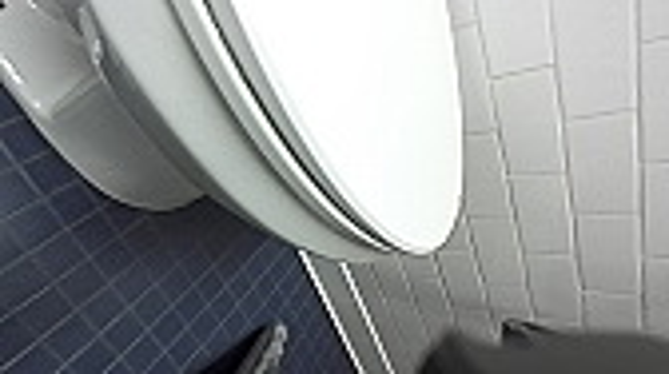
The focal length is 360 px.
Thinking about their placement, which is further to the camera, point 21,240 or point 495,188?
point 495,188

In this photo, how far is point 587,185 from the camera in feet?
1.72

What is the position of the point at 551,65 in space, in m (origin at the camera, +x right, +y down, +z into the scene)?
(0.298, -0.176, 0.477)

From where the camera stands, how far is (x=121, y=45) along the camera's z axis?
0.21m

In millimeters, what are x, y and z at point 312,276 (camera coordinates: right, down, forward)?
(-44, 209, 938)

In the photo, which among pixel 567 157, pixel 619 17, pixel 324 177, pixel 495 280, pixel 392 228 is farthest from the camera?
pixel 495 280

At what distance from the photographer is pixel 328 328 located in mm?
977

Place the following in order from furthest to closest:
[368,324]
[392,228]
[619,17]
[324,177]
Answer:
[368,324] → [619,17] → [392,228] → [324,177]

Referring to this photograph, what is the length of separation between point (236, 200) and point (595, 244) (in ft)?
1.87

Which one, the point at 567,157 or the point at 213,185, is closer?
the point at 213,185

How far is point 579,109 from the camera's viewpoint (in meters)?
0.48

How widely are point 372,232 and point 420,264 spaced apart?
19.89 inches

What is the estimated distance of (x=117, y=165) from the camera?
496 mm

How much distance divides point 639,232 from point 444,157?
35.3 cm

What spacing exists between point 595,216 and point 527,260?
0.13 metres

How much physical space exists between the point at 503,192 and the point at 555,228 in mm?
98

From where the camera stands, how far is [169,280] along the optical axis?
2.072 feet

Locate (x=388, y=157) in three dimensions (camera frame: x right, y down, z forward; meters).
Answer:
(0.050, -0.034, 0.302)

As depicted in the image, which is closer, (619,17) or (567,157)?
(619,17)

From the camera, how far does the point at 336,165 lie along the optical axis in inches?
9.56

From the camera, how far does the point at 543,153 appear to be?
0.53 meters

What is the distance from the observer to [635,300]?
22.38 inches

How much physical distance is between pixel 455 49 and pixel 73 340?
0.70 m
